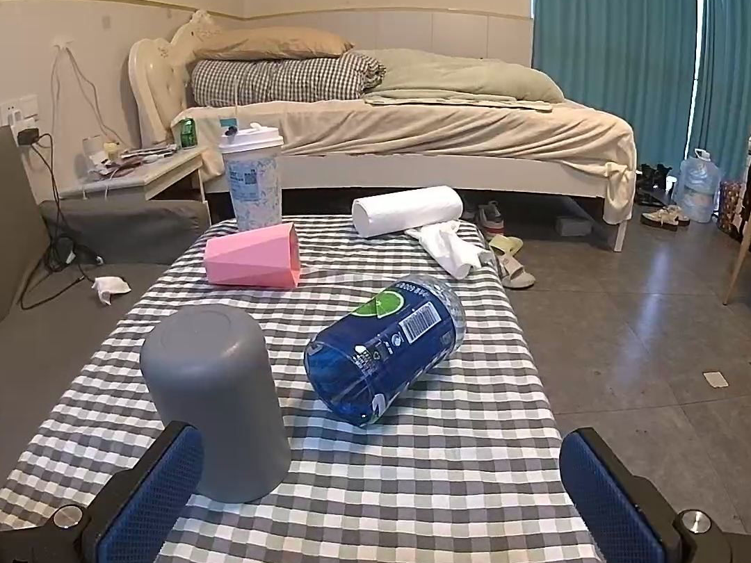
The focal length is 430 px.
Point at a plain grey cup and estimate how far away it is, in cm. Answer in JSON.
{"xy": [204, 361], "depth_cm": 18.7}
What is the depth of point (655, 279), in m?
1.55
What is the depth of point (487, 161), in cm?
157.5
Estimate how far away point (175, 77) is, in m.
1.59
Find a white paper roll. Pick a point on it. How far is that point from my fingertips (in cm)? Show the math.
Where the fingertips would meet: pixel (387, 420), depth ≈ 12.9 cm
White paper roll: pixel (385, 213), depth ≈ 54.2 cm
Ahead = object depth - fingertip depth = 54.2 - 12.9 = 41.3 cm
Right of the fingertips ≈ 0.1 cm
Down from the fingertips ≈ -15.1 cm
Distance = √(ahead² + right² + down²) = √(41.3² + 0.1² + (-15.1)²) = 44.0 cm
